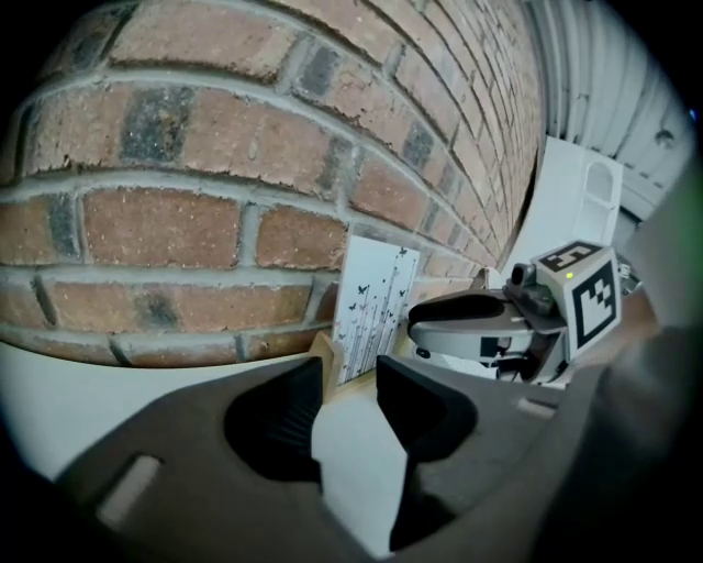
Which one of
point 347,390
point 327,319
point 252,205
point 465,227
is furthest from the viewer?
point 465,227

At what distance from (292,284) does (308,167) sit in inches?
3.51

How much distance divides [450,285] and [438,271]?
14.1 centimetres

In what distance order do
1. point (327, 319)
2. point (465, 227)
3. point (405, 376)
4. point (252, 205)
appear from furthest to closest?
1. point (465, 227)
2. point (327, 319)
3. point (252, 205)
4. point (405, 376)

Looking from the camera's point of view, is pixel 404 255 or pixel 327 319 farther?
pixel 327 319

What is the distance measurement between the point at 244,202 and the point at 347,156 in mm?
77

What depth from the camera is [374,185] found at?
130 mm

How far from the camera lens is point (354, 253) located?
0.10m

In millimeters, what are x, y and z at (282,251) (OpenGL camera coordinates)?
(-49, 19, -116)

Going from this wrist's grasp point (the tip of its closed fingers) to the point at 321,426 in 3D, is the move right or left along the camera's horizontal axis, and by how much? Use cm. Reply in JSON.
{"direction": "left", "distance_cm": 3.1}

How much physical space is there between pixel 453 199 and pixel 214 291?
0.985ft

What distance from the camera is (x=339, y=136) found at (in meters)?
0.09

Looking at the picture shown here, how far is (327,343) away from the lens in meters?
0.12

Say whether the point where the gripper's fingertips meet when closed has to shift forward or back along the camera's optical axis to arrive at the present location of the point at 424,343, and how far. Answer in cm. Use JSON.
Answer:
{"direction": "forward", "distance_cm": 2.2}

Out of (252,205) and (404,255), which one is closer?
(252,205)

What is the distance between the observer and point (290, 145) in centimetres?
8.2

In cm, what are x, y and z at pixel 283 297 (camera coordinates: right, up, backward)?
(-5.7, -1.7, -13.6)

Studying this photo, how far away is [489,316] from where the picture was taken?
0.383 ft

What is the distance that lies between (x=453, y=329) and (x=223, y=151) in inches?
7.65

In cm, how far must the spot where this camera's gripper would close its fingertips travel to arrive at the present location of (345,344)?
1.8

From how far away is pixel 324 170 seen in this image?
10.2cm

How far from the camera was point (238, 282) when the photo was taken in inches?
4.20

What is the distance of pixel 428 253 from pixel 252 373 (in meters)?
0.26

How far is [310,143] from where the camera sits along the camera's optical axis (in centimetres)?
8.7

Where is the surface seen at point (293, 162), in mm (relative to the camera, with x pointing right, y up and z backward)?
(-35, 72, -89)

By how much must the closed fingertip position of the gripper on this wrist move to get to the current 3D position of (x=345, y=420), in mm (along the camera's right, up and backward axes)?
(-12, -66, -3)

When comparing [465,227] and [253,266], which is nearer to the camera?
[253,266]
